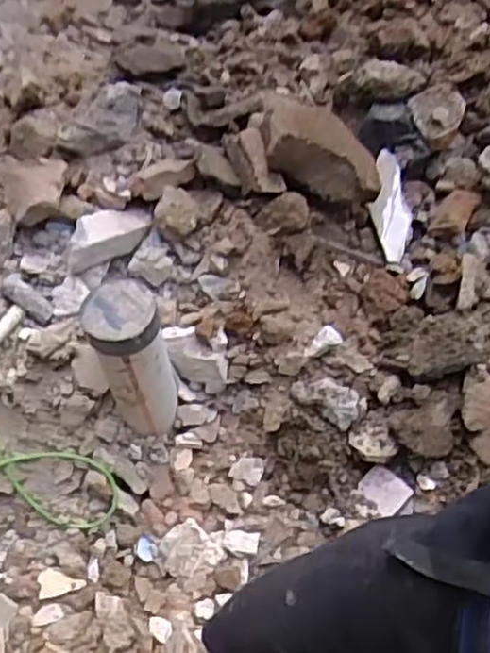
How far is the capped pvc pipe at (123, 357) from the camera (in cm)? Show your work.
Opposite edges: (110, 279), (149, 435)
True size ≈ 28.1 cm
Apparent size = √((149 − 110)² + (435 − 279)²) = 161 px
Focal length ≈ 710 px
Depth = focal length × true size ÷ apparent size = 710 × 28.1 ÷ 161 = 123.9 cm
